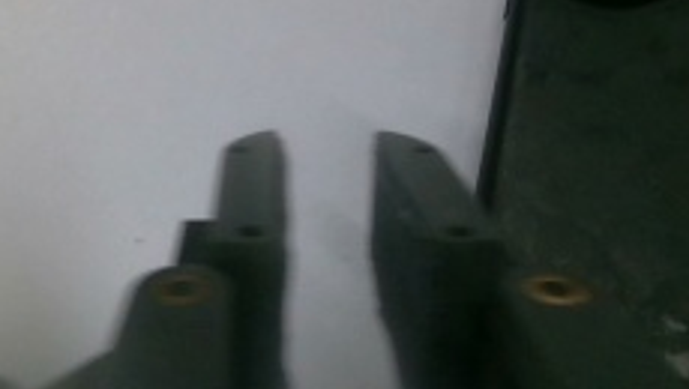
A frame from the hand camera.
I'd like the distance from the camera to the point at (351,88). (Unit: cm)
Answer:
I'd say 14.5 cm.
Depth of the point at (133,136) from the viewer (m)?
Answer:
I'd say 0.146 m.
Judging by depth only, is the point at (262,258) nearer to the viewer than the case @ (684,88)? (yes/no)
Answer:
yes
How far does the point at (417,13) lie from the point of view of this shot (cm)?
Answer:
Roughly 15.0 cm.
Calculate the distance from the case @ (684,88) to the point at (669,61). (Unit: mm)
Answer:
Estimated: 11 mm.
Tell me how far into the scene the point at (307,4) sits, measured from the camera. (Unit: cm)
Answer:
Roughly 15.4 cm from the viewpoint.
